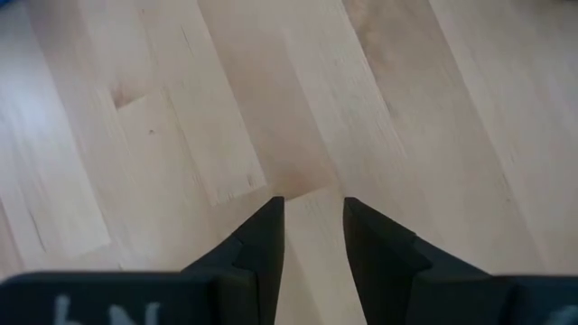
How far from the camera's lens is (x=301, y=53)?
0.198 meters

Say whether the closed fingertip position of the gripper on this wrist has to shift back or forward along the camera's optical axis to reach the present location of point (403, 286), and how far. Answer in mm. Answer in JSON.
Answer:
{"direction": "back", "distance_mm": 48}

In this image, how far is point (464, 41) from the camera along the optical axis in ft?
0.580

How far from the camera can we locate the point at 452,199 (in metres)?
0.181

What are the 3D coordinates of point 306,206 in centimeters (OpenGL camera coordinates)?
(1.3, -3.0, -20.0)

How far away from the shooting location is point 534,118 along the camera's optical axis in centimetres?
17.0

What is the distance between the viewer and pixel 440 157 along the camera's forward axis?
0.181m

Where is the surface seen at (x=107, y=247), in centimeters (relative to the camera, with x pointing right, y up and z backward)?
(-14.6, -6.9, -23.4)

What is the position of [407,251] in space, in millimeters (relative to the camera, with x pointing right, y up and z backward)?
(27, -20, -65)

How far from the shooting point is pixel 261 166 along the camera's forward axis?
0.206 meters

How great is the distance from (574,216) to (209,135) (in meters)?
0.235

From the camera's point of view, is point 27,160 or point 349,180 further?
point 27,160

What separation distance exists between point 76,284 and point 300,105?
17.7cm

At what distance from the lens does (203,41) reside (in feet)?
0.696

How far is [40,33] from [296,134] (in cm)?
23.6

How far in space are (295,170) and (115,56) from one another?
0.556 ft

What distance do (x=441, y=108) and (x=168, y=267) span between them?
0.224 meters

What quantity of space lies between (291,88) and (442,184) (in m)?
0.116

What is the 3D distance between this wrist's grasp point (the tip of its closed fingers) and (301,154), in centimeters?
9.4

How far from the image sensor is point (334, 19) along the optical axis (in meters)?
0.193

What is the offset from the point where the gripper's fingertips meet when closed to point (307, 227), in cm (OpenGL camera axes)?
(0.3, -2.6, -9.1)

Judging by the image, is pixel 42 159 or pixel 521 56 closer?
pixel 521 56

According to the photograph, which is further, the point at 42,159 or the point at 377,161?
the point at 42,159

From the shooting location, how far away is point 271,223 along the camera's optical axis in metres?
0.080

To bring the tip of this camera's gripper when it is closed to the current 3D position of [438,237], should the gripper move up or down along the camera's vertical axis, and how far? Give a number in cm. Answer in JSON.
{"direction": "down", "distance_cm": 2.9}
